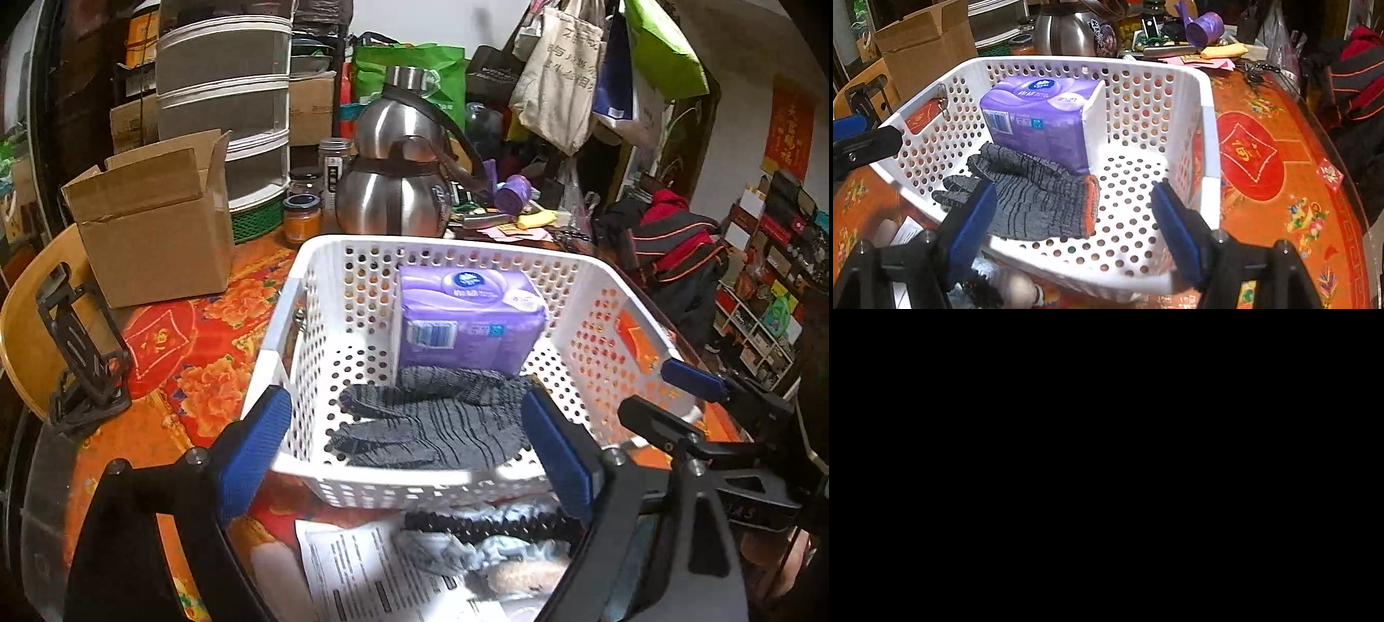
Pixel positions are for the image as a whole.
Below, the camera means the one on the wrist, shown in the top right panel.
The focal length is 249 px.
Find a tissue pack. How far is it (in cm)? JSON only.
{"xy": [1035, 116], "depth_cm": 23.0}
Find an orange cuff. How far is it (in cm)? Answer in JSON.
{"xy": [1092, 200], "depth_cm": 23.6}
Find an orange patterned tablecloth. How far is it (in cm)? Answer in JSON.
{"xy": [1279, 185], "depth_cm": 22.5}
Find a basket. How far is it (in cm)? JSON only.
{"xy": [1206, 123], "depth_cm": 15.6}
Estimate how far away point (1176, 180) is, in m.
0.235
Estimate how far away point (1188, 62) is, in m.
0.455
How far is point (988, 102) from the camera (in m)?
0.253
